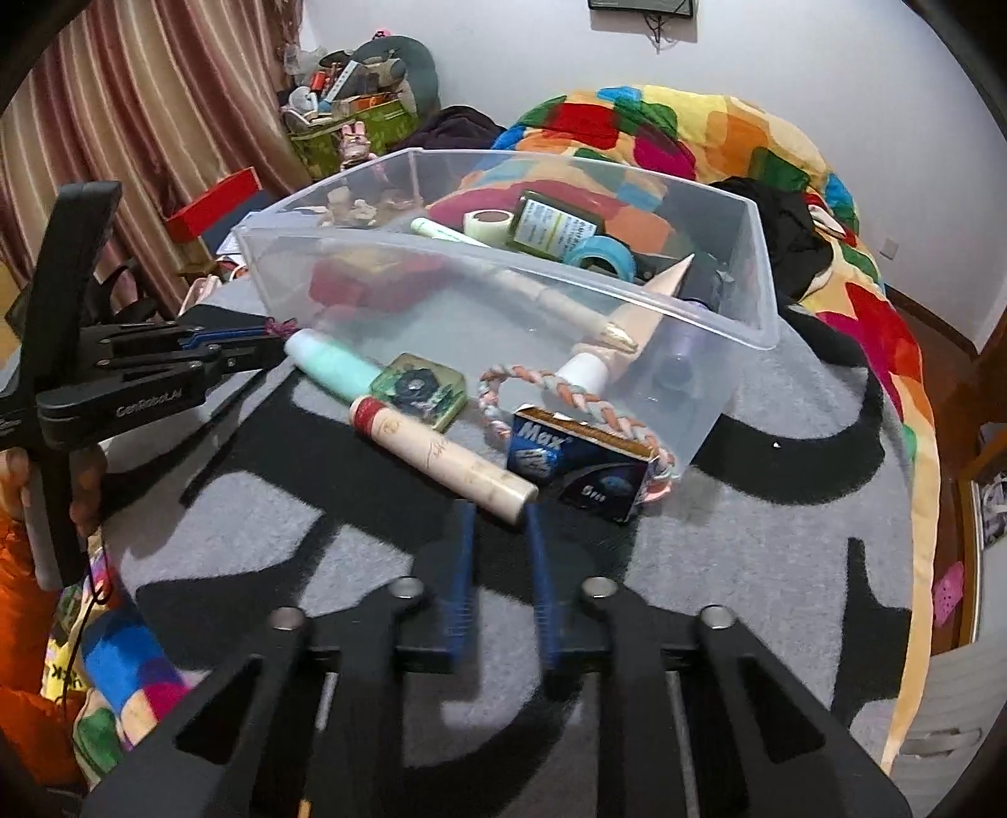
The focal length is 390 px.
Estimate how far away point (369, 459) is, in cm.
15.1
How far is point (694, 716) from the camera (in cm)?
5.1
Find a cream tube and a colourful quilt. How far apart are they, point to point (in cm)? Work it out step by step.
Cream tube: pixel (459, 470), depth ≈ 13.0 cm
Colourful quilt: pixel (700, 137), depth ≈ 55.0 cm
Difference across the image ≈ 72.3 cm
Depth difference = 55.0 - 13.0 = 42.0 cm
Straight-line distance = √(difference across the image² + depth difference²) = √(72.3² + 42.0²) = 83.6 cm
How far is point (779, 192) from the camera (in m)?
0.492
